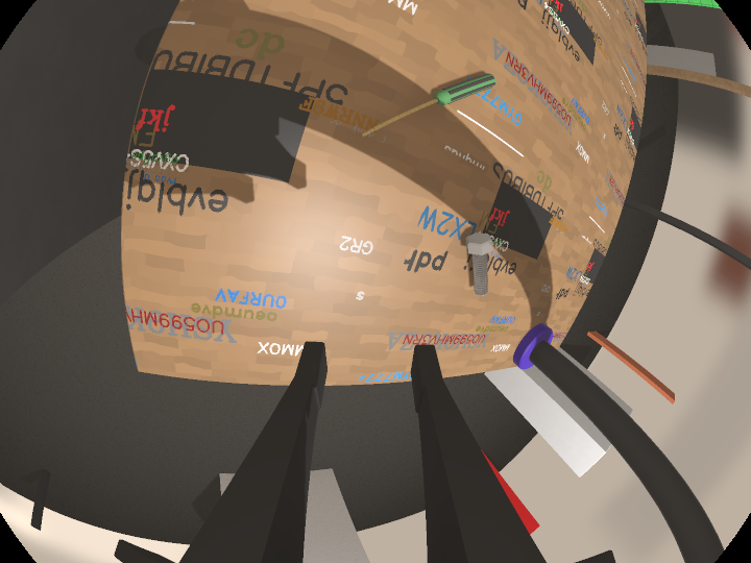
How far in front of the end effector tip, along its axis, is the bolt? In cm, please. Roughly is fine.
16

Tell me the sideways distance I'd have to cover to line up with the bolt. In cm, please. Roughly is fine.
right: 10

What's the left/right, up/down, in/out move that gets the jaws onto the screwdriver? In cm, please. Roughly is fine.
right: 6; up: 12; forward: 15

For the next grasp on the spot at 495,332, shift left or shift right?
right

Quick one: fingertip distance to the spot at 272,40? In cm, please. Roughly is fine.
21

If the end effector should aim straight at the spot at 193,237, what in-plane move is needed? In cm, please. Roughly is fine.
left: 13; up: 2

